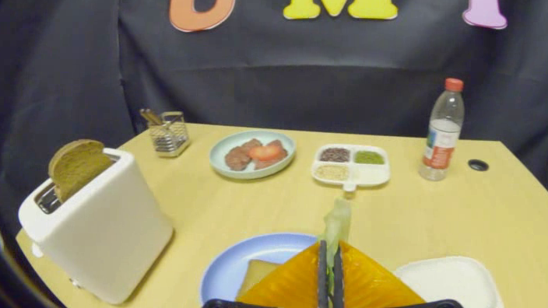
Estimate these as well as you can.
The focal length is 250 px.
front-most of the surface at [227, 238], the surface at [405, 131]: the surface at [227, 238]
straight-line distance the surface at [287, 87] to the surface at [431, 246]: 66.3 cm
the surface at [404, 83] z distance from camera: 66.5 cm
the surface at [431, 246] camera range: 29.7 cm
the surface at [461, 105]–the surface at [494, 24] distance: 49.4 cm
farthest of the surface at [461, 105] and the surface at [287, 87]: the surface at [287, 87]
real distance the surface at [405, 131] to the surface at [227, 238]: 67.0 cm
